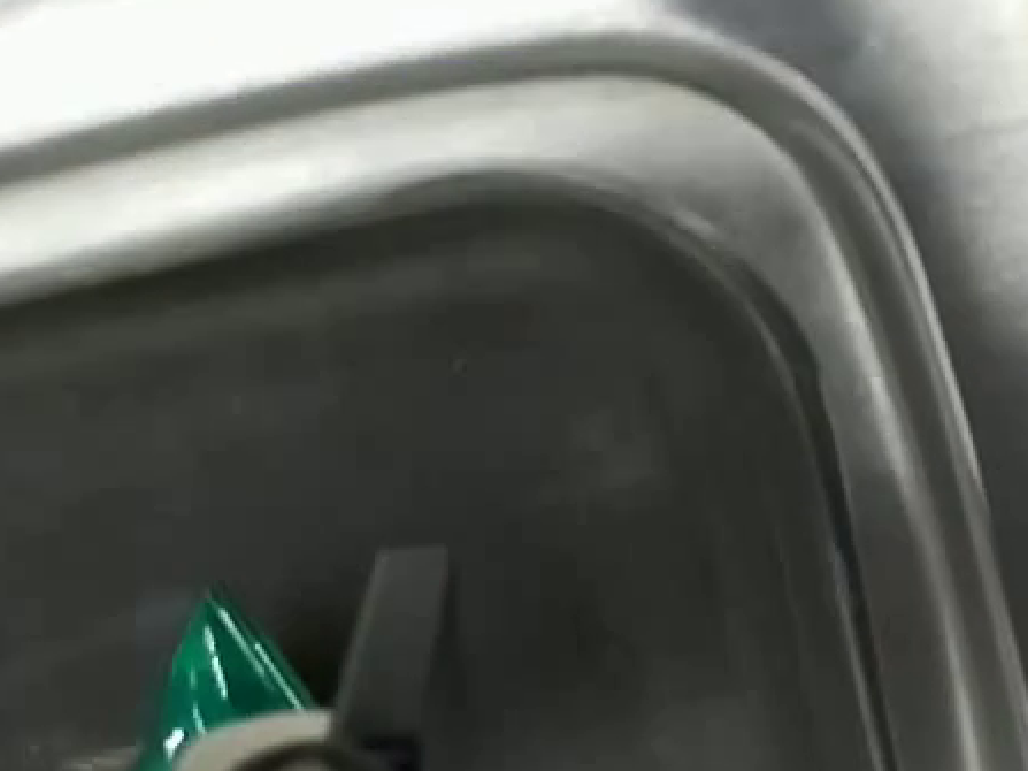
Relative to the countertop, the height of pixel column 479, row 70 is 0.0 cm.
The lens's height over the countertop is 25.2 cm.
